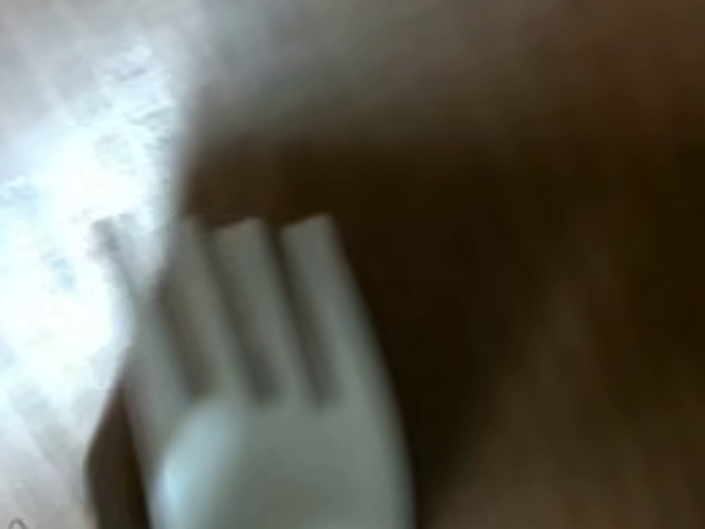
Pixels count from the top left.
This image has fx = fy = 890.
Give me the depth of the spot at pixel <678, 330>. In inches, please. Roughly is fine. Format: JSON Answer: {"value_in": 3}
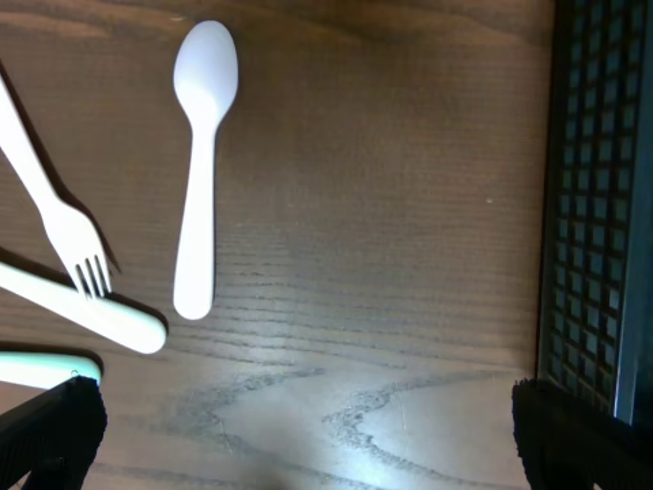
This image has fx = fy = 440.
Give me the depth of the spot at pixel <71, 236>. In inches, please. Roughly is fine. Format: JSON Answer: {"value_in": 9}
